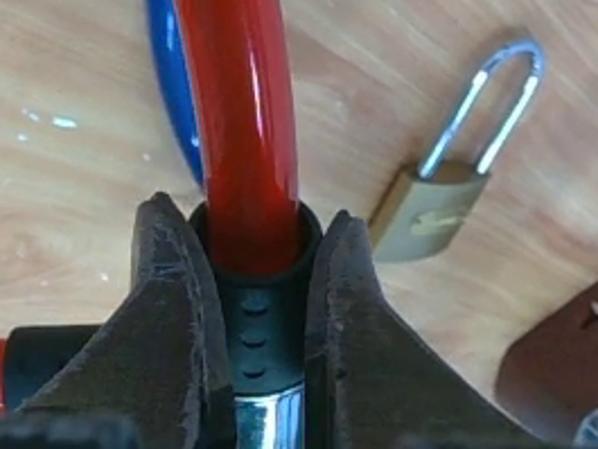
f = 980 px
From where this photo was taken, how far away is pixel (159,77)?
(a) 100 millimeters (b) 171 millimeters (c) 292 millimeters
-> c
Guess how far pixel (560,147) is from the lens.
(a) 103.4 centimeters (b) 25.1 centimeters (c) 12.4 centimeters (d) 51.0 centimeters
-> d
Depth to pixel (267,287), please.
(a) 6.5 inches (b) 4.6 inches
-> b
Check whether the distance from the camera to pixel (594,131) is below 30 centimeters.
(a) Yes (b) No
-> b
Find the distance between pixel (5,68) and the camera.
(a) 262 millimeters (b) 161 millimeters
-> a
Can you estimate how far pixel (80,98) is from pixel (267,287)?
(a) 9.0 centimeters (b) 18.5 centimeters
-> b
